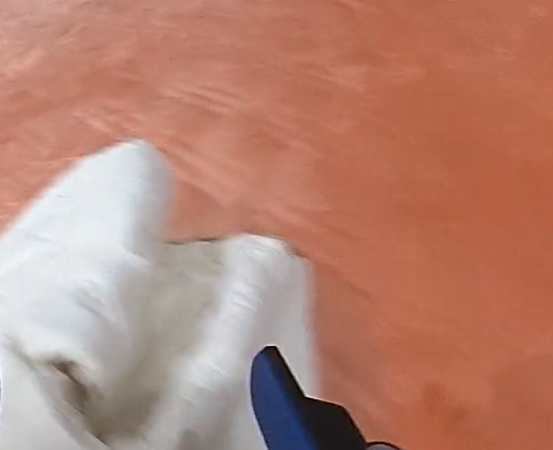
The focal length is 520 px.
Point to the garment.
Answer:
(123,431)

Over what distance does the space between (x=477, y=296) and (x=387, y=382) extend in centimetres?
8.9

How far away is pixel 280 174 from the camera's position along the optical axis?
0.463 meters

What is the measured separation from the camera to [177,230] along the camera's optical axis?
44.1 cm

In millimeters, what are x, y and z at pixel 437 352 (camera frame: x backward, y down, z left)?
(-317, 79, -108)

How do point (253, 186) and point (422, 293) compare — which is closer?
point (422, 293)

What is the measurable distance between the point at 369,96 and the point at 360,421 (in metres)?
0.332

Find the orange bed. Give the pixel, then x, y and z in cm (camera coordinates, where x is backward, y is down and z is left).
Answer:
(457,146), at (-44.4, -6.8, -16.7)

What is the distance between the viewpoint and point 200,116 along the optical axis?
551 mm

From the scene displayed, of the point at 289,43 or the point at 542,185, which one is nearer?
the point at 542,185

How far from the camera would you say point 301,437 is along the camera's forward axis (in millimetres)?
90

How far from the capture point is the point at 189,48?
67.2 centimetres

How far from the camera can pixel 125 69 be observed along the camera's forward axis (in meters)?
0.667

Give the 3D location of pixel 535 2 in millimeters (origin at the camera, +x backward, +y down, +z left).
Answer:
(-600, -289, -380)

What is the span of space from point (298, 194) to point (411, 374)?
187 mm

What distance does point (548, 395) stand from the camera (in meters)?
0.278

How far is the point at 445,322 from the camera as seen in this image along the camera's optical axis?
33.1 cm

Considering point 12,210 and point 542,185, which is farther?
point 12,210

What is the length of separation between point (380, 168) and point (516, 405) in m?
0.231
